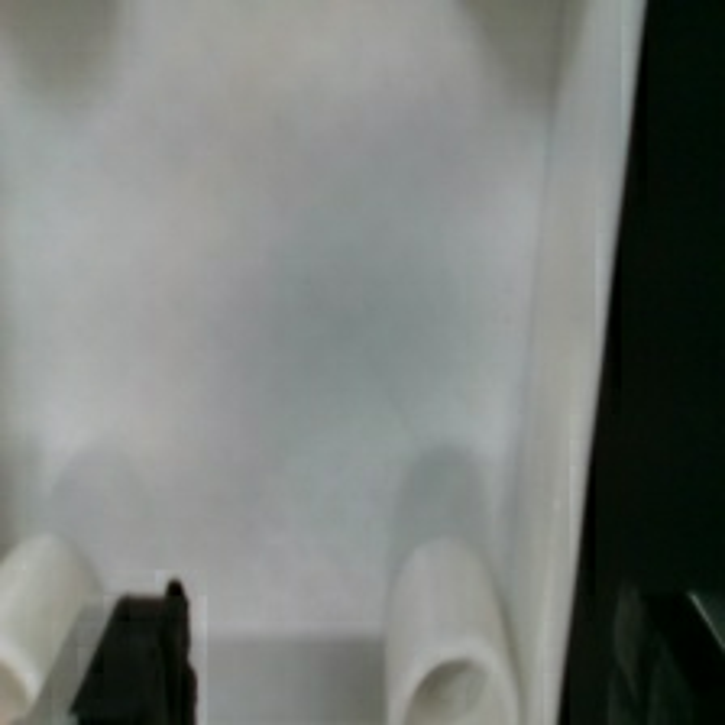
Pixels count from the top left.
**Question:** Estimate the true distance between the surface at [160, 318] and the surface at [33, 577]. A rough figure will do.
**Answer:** 52 millimeters

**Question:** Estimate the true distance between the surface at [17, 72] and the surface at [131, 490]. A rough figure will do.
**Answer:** 67 millimeters

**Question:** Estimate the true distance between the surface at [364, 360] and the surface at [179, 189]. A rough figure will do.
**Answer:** 54 millimeters

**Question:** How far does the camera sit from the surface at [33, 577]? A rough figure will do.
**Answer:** Close to 138 millimeters.

